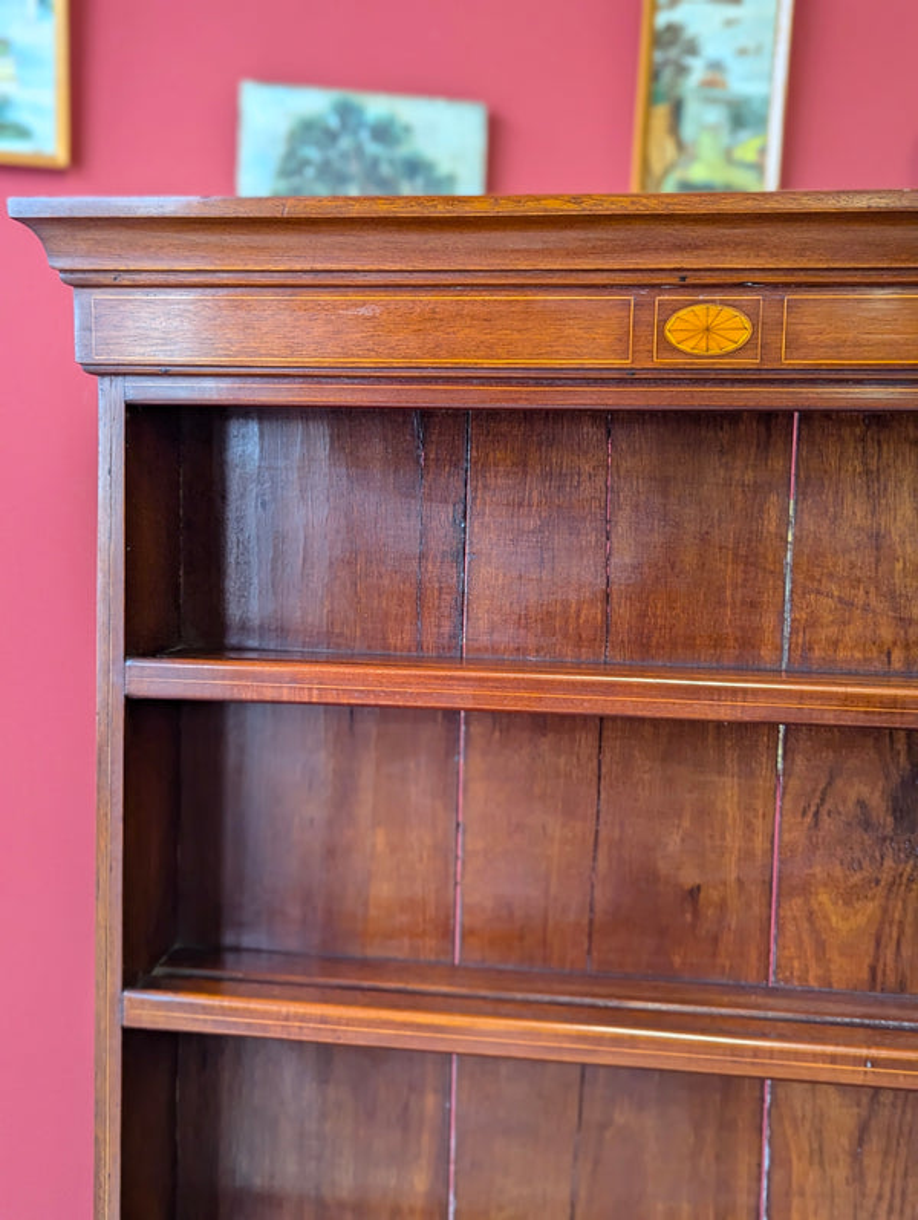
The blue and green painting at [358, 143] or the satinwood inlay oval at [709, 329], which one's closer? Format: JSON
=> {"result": "satinwood inlay oval"}
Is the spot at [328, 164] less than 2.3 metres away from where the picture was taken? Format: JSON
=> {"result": true}
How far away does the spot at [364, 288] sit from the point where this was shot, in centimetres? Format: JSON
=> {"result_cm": 147.3}
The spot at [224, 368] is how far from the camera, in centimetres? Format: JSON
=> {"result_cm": 149.2}
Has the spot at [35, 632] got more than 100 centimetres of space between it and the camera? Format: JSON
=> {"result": true}
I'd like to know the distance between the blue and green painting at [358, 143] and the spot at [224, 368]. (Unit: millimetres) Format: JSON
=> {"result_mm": 368}
